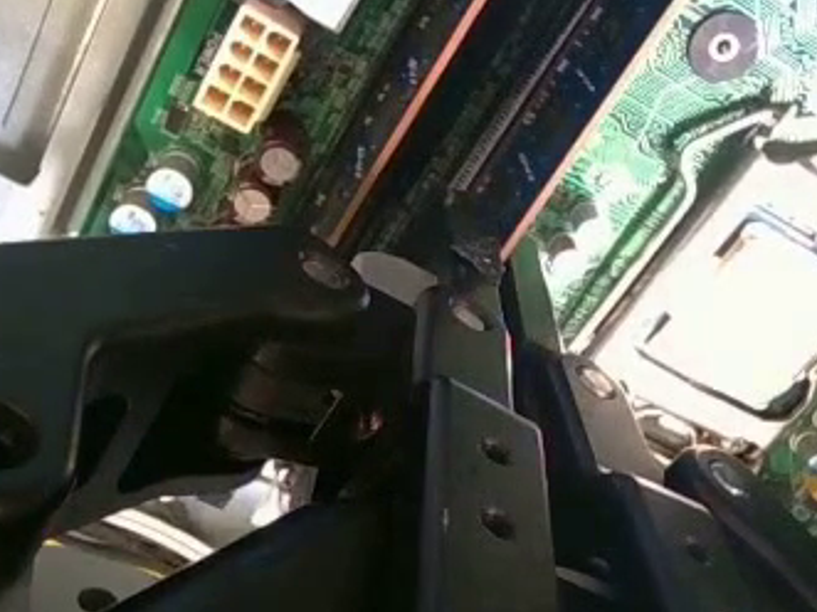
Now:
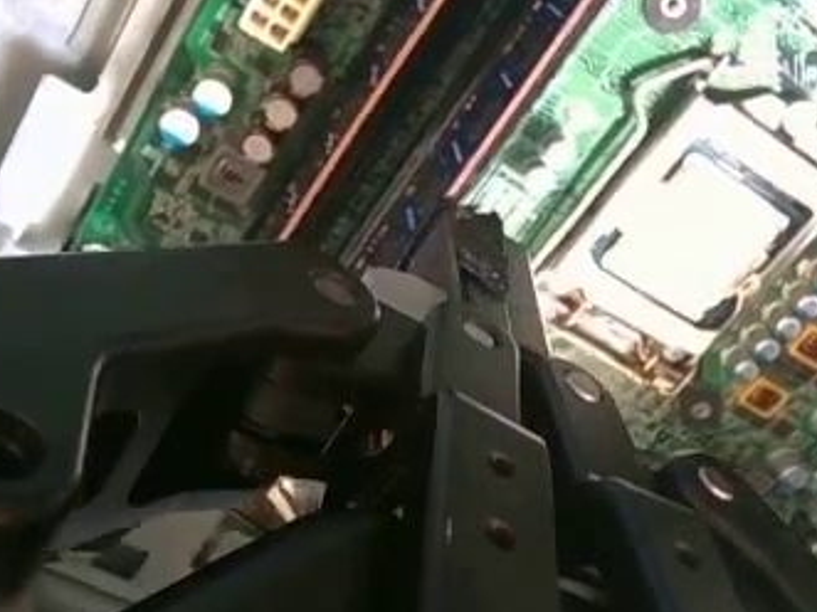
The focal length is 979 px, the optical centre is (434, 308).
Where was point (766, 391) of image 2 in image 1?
out of view
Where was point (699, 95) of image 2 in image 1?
[759, 152]
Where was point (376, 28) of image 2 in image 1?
[362, 96]
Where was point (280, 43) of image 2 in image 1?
[244, 123]
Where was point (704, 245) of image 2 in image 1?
[769, 326]
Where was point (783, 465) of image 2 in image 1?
out of view
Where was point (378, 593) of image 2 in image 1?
on the gripper
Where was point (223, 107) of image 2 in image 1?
[183, 199]
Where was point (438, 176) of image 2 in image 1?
hidden
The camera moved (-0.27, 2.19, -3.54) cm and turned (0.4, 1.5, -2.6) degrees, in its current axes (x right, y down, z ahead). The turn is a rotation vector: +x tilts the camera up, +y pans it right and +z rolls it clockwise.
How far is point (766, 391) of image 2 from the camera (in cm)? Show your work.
Match in image 1: out of view, so can't triangulate
Estimated depth ≈ 24.5 cm
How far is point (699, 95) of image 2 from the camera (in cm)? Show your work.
Match in image 1: (759, 152)
Lens distortion: small
With the camera's turn undone = (759, 152) rotated by (-0.4, -1.5, 2.6) degrees = (737, 174)
Shift in y = 174 − 95 = 79 px
Pixels from centre = 174 − 308 = -134 px
Depth = (focal length × move down − pixels from centre × move ahead) ÷ shift = (979 × 2.19 − (-134) × (-3.54)) ÷ 79 = (2144.01 − 474.36) ÷ 79 = 1669.65 ÷ 79 = 21.1 cm
